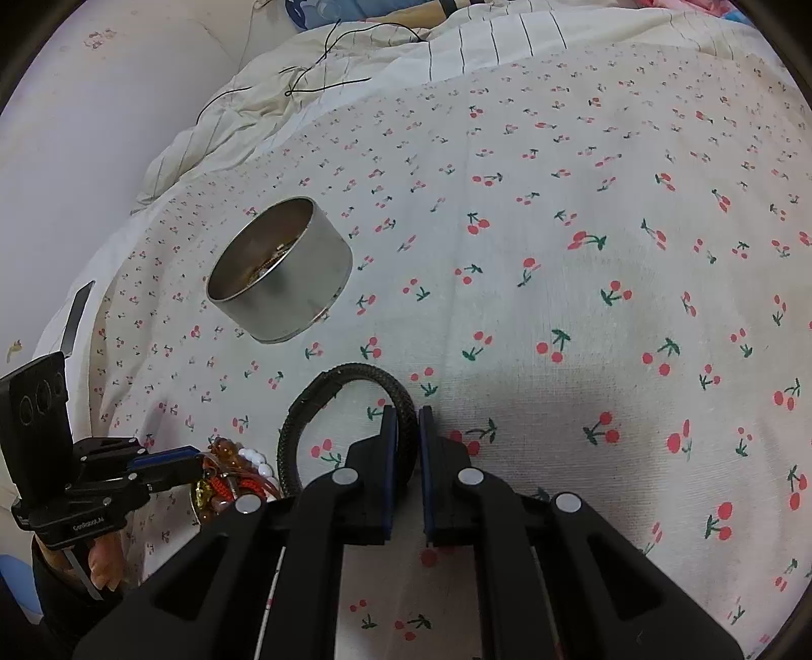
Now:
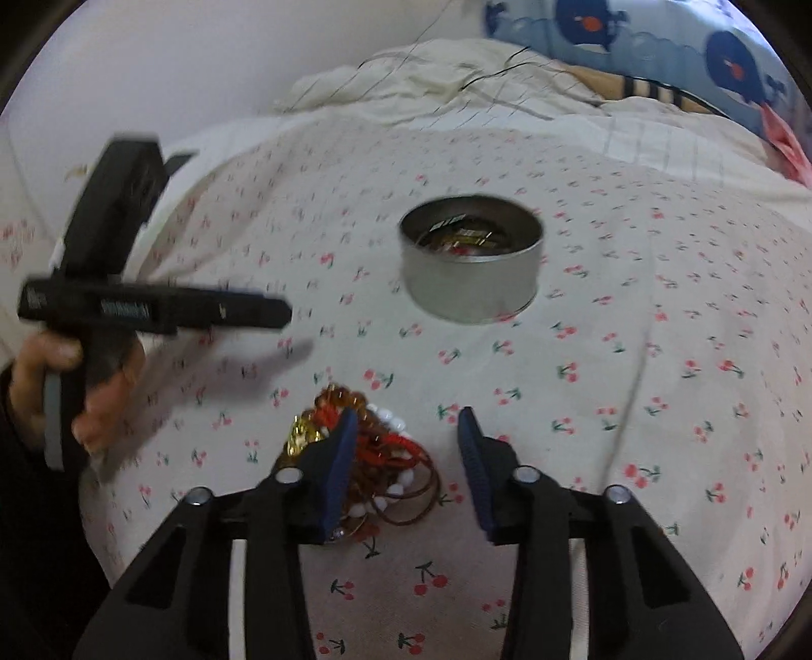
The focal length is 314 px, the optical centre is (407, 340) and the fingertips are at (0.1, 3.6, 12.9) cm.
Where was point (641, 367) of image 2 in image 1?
[452, 304]
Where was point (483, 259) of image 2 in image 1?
[260, 277]
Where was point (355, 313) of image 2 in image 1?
[217, 372]
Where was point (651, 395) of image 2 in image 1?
[471, 333]
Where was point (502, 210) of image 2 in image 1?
[289, 212]
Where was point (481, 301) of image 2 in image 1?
[291, 311]
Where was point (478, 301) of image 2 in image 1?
[289, 313]
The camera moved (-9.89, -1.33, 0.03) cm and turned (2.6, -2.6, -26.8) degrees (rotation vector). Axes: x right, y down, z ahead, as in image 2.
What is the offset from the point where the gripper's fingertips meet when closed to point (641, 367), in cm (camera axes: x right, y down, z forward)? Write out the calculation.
Same point in image 1: (452, 304)
Lens distortion: too large to triangulate
Estimated depth ≈ 13.7 cm
Right of the camera ≈ 12.9 cm
Down from the camera ≈ 1.5 cm
Offset = (right, down, depth) - fingertips = (12.9, 1.5, 13.7) - (0.1, 3.6, 12.9) = (12.8, -2.1, 0.8) cm
Between the fingers? no
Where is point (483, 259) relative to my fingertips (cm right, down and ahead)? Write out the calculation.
Same point in image 1: (260, 277)
Lens distortion: too large to triangulate
Estimated depth ≈ 16.4 cm
Right of the camera ≈ 4.2 cm
Down from the camera ≈ -4.4 cm
Offset = (right, down, depth) - fingertips = (4.2, -4.4, 16.4) - (0.1, 3.6, 12.9) = (4.1, -8.0, 3.5) cm
Between the fingers? no
